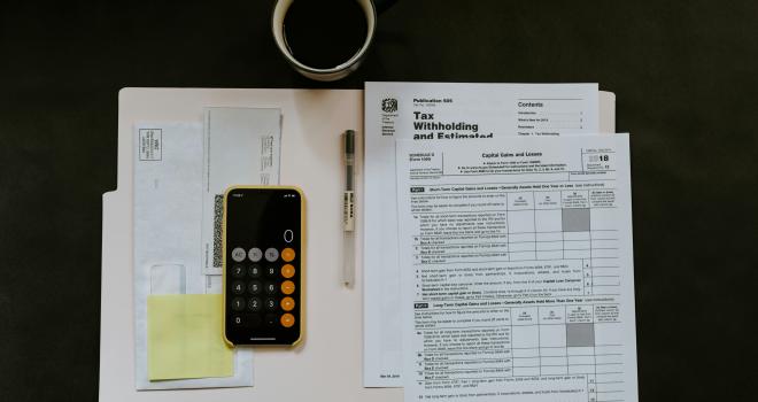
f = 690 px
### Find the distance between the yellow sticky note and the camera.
63.3 centimetres

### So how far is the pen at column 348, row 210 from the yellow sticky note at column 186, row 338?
18.8 centimetres

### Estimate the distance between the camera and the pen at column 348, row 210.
63.8 centimetres

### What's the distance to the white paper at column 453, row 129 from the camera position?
64.8 centimetres

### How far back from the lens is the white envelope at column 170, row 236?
63.7 centimetres

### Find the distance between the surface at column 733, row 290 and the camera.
66.3 centimetres

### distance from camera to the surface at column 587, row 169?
65.0 centimetres

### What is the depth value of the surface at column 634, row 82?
65.9 centimetres

